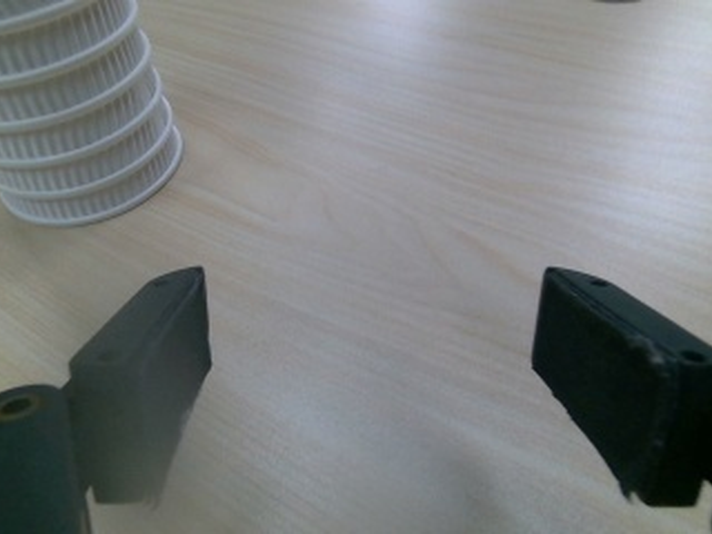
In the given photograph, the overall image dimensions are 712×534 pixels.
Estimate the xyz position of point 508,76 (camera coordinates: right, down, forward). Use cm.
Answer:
(7.9, -9.9, 25.6)

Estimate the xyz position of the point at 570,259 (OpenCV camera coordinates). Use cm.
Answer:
(7.7, -0.3, 17.8)

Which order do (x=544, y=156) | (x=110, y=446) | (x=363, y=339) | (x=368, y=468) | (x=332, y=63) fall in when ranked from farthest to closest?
1. (x=332, y=63)
2. (x=544, y=156)
3. (x=363, y=339)
4. (x=368, y=468)
5. (x=110, y=446)

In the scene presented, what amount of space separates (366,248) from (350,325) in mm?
34

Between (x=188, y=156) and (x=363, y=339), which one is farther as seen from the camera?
(x=188, y=156)

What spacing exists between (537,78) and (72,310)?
241mm

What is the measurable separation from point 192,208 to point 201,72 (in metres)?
0.110

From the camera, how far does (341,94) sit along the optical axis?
0.246 meters

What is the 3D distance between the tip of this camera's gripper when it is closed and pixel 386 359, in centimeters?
4.5

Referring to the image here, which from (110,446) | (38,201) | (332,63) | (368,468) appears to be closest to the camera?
(110,446)

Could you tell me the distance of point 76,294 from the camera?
0.544ft

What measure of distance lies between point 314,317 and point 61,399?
4.08 inches

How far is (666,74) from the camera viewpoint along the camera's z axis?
0.257 meters

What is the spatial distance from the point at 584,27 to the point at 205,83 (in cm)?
22.2

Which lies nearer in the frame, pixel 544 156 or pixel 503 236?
pixel 503 236

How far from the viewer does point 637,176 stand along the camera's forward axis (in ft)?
0.676

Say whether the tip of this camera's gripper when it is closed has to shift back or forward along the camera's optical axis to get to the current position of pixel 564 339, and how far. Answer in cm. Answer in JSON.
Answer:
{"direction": "back", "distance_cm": 2.1}

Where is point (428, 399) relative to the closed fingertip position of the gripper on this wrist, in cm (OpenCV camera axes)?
(1.9, 3.2, 3.0)

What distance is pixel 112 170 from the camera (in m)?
0.178

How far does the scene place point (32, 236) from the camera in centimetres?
18.3

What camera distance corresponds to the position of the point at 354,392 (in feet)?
0.473

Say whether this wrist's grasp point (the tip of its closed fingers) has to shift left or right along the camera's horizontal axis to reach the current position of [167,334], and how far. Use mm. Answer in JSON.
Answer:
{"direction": "left", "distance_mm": 32}

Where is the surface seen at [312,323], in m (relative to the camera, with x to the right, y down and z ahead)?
(-0.014, 0.019, 0.159)

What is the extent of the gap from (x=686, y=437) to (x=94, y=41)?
18.1 cm

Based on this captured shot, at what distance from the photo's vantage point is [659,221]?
7.46 inches

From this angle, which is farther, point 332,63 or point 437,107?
point 332,63

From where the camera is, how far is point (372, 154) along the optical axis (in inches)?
8.45
